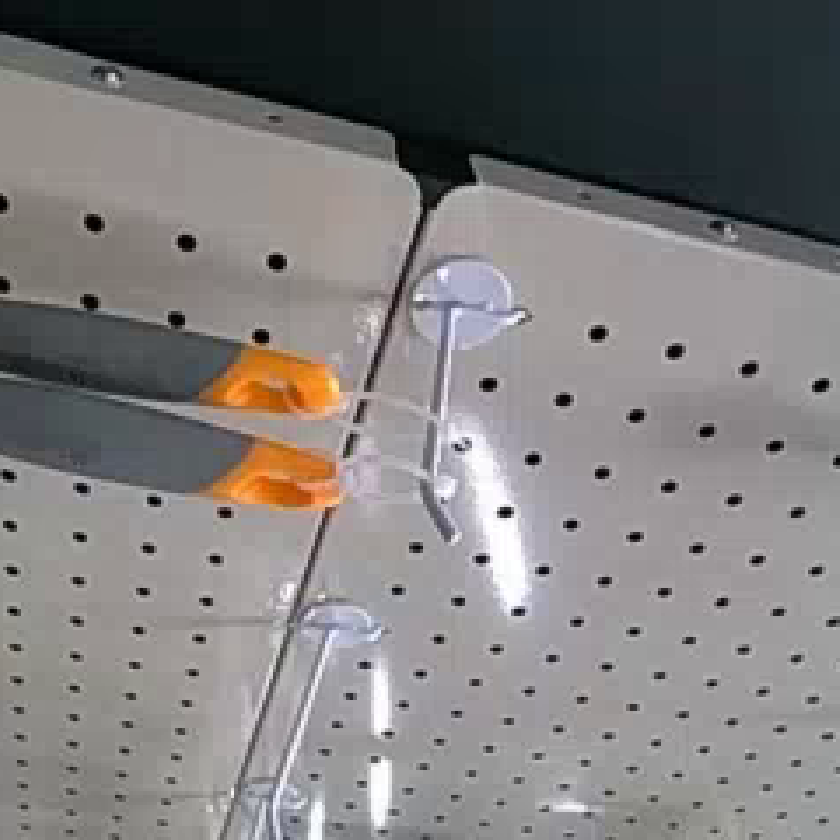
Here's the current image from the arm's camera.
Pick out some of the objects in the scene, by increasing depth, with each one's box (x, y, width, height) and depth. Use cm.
metal pegboard hook: [410, 259, 122, 287]; 24.8 cm
metal pegboard hook: [256, 602, 129, 238]; 35.3 cm
metal pegboard hook: [238, 777, 70, 63]; 46.6 cm

